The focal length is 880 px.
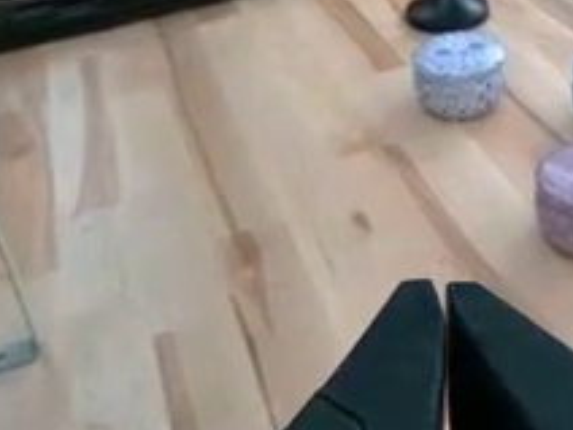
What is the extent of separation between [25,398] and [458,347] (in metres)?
0.386

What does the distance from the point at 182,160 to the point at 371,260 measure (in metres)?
0.173

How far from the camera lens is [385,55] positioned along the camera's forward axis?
66.8cm

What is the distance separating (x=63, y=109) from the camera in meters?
0.680

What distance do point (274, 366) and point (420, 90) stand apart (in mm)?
235

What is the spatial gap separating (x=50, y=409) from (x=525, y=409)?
0.393 meters

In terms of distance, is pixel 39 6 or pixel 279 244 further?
pixel 39 6

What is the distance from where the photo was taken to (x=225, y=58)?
0.705 m

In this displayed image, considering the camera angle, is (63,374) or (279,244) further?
(279,244)

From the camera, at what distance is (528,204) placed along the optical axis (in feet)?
1.630

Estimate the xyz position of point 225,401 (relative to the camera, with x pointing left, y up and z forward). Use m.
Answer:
(0.027, -0.086, 0.420)

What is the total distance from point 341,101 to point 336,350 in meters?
0.240

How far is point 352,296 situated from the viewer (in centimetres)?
46.3

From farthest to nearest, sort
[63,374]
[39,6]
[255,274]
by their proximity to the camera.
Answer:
1. [39,6]
2. [255,274]
3. [63,374]

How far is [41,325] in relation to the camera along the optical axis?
0.485 m

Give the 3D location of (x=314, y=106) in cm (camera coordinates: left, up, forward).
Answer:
(-2.2, 7.7, 62.4)

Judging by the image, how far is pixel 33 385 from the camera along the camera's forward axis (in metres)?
0.450

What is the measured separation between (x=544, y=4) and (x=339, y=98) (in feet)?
0.675

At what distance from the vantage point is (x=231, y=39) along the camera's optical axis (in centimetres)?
73.1

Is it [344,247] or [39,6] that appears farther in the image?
[39,6]

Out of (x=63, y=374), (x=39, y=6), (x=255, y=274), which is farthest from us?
(x=39, y=6)

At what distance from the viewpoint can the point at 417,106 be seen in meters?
0.602

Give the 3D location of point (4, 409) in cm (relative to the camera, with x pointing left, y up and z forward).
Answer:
(13.3, -9.2, 44.0)
